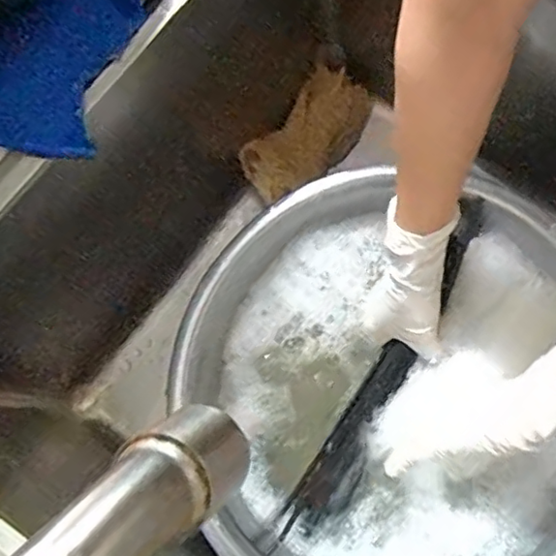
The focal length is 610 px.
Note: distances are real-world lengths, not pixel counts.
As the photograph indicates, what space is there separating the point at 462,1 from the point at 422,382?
33.3cm

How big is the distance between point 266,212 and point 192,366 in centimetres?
14.8

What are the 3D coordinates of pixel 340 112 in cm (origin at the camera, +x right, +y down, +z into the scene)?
(6.8, -17.7, 64.6)

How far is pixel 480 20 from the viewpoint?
0.33 m

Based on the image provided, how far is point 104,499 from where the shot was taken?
11.5 centimetres

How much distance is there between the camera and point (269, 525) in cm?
53.7

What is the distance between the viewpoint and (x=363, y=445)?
544 millimetres

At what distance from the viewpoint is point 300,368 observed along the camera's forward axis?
0.56 meters

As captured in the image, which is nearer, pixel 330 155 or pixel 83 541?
pixel 83 541

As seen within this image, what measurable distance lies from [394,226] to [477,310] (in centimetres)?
13.3

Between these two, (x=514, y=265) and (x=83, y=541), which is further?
(x=514, y=265)

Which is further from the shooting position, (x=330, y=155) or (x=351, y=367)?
(x=330, y=155)

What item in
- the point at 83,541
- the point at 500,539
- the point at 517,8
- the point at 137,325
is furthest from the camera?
the point at 137,325

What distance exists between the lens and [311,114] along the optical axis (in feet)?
2.10

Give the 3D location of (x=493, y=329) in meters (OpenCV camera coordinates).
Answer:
(0.196, 0.047, 0.533)

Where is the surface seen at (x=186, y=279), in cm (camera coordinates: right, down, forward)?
(-9.0, 0.1, 65.6)

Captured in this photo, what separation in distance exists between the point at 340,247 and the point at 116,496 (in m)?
0.46

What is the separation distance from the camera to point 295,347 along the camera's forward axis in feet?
1.83

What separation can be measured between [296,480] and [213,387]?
0.362 ft

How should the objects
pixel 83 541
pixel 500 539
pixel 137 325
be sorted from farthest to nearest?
pixel 137 325
pixel 500 539
pixel 83 541

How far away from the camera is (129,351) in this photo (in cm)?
64.8

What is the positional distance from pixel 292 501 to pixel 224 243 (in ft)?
0.87

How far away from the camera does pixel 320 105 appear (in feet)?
2.10
